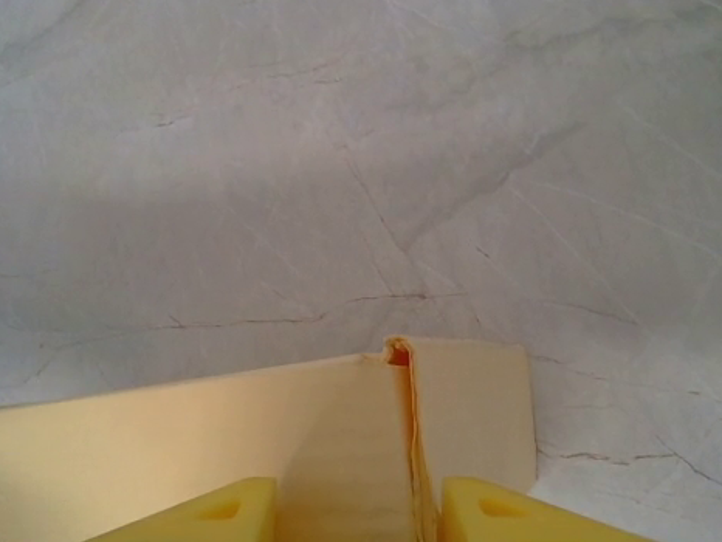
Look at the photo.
### Point column 530, row 350: how much farther than point column 65, row 539? Answer in a sentence.
Relative to point column 65, row 539, point column 530, row 350 is further back by 7.0 cm.

### depth of the tan paper box at pixel column 93, row 497
Answer in a sentence.
The distance from the camera to the tan paper box at pixel column 93, row 497 is 10.7 cm.

### How far from the camera would you say point column 245, row 36 is? Answer in a sentence.
The camera sees point column 245, row 36 at a depth of 22.8 cm.

